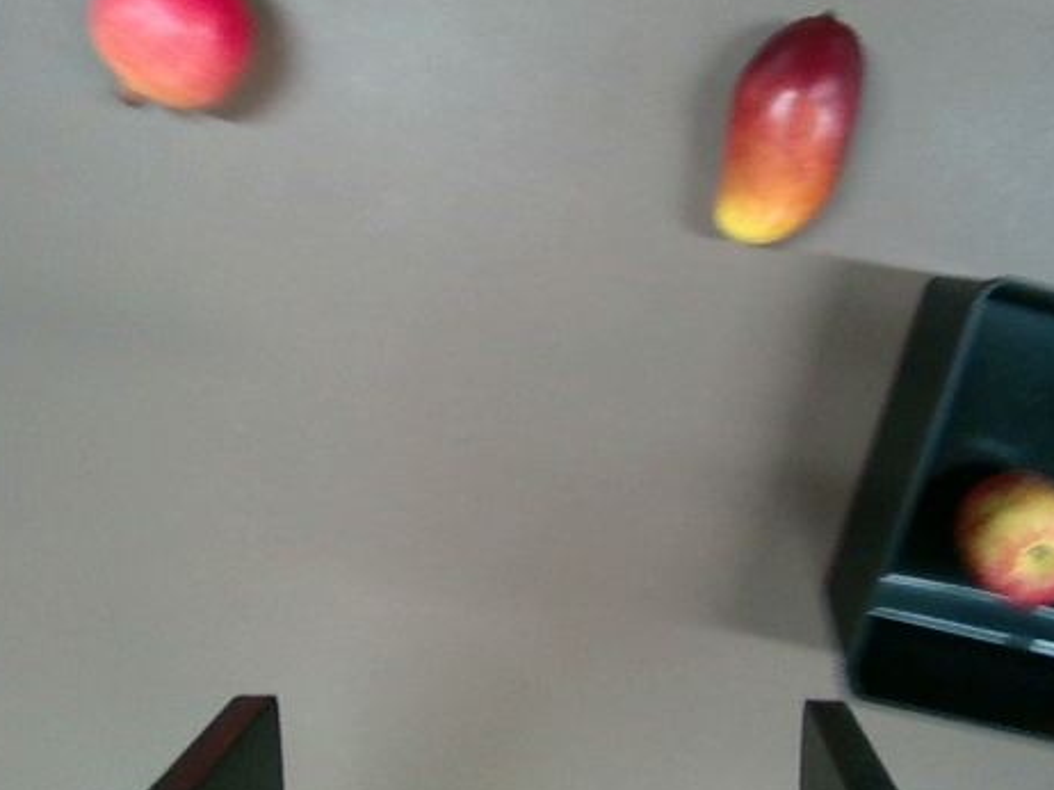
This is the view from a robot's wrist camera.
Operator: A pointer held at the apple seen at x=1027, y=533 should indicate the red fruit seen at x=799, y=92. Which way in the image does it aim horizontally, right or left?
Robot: left
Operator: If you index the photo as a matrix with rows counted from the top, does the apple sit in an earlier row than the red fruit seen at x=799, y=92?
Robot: no
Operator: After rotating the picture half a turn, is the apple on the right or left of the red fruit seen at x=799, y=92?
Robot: left
